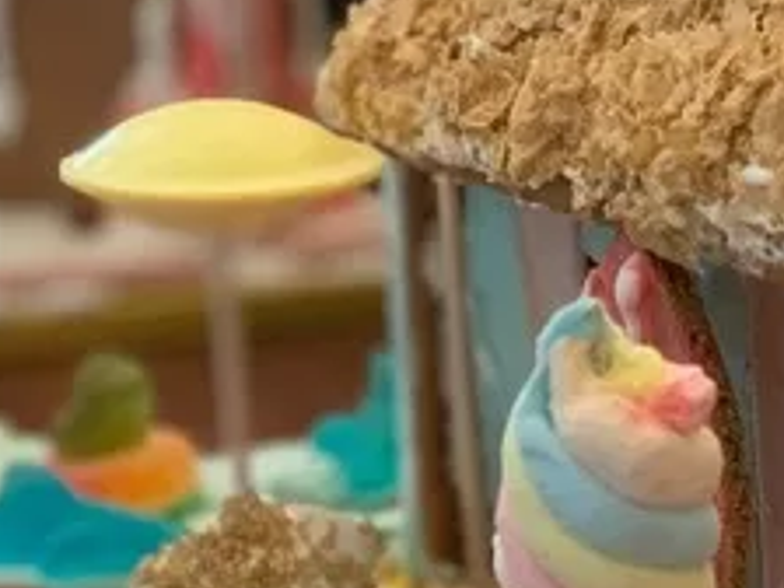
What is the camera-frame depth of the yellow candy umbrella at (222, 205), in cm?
36.8
